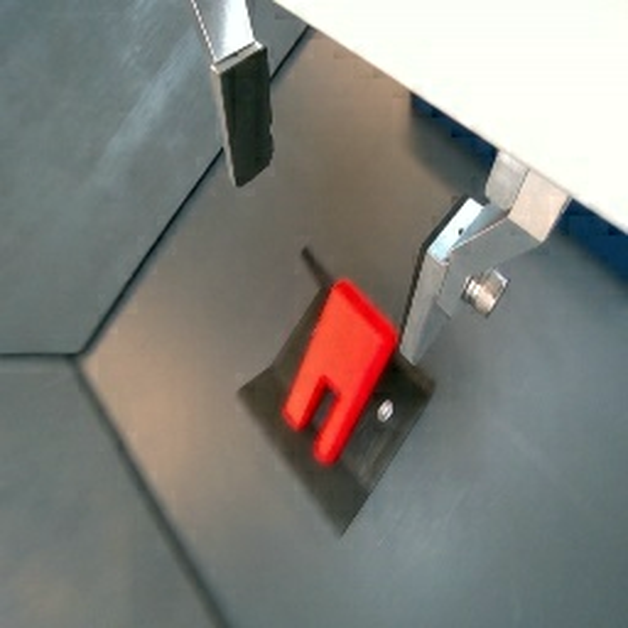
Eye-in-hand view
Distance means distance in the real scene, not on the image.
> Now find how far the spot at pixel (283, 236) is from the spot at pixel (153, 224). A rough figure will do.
Approximately 6 inches.
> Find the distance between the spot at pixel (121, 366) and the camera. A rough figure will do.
Approximately 16 inches.
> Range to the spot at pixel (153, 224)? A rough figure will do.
Approximately 16 inches.
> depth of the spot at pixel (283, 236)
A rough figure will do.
Approximately 15 inches.
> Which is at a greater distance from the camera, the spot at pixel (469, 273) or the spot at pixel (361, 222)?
The spot at pixel (361, 222).
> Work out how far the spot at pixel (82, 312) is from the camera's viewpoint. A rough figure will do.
Approximately 16 inches.
